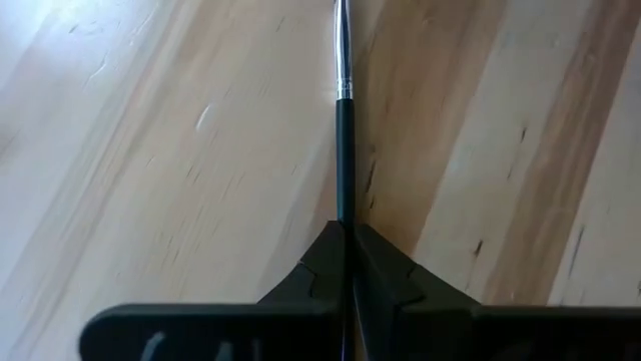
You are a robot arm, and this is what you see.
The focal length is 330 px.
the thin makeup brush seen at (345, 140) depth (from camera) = 104 millimeters
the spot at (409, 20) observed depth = 112 millimeters
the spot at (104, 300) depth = 106 millimeters
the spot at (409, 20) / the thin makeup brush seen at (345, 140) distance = 50 millimeters
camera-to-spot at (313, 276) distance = 68 millimeters
